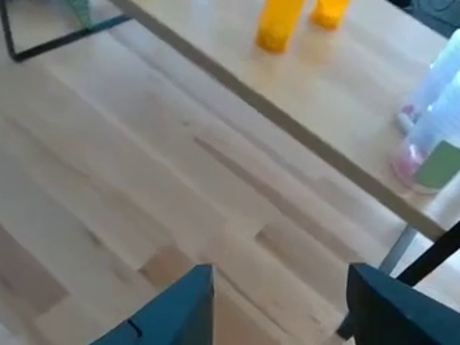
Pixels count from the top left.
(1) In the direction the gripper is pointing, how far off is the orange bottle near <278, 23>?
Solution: about 197 mm
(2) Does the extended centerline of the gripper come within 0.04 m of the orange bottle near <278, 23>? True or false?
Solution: false
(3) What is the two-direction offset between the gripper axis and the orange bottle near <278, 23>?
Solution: 9 mm to the right, 68 mm up
